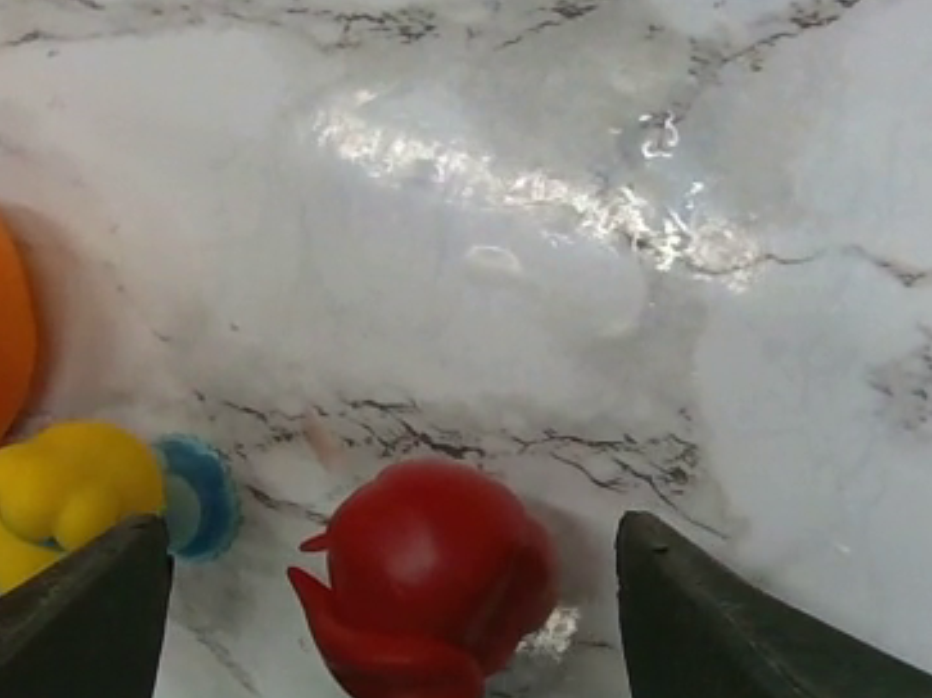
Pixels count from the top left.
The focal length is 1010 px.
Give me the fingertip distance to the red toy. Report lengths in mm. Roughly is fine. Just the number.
12
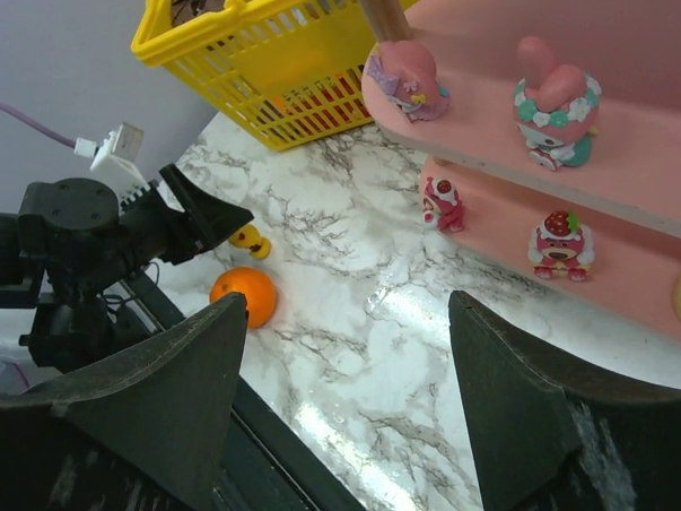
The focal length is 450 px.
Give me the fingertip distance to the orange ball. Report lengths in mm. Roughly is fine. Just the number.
384
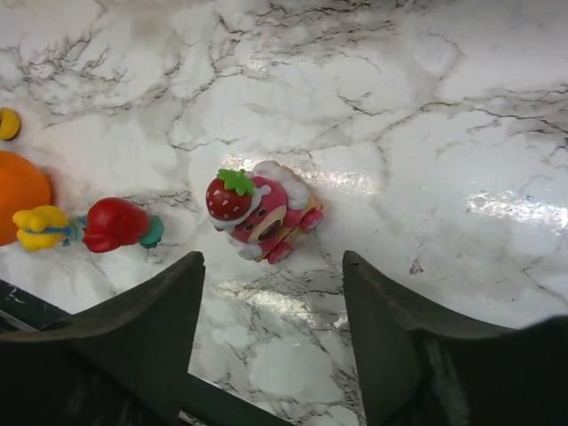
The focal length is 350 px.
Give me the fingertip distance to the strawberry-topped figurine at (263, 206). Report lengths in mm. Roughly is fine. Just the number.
30
